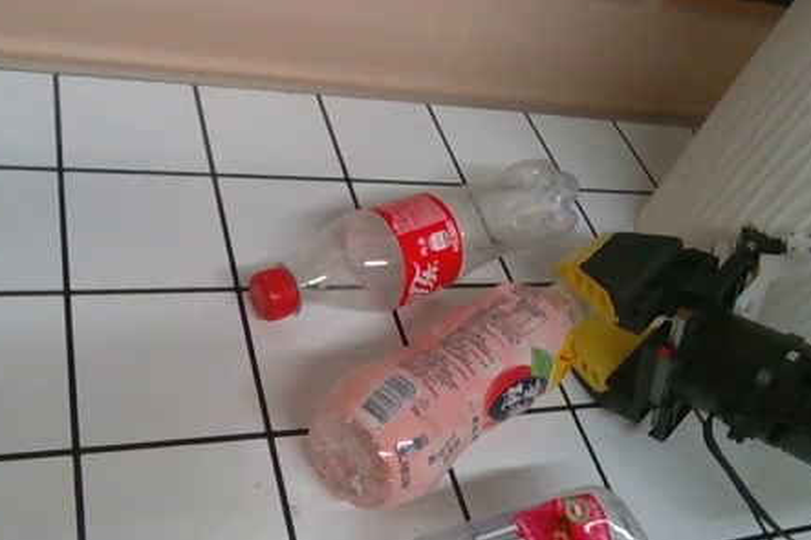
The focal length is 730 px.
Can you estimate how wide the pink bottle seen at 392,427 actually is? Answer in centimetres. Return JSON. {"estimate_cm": 5.8}
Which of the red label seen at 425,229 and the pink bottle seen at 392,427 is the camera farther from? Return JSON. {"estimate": "red label"}
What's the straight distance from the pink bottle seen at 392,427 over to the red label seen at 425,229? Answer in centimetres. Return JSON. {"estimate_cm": 14.6}
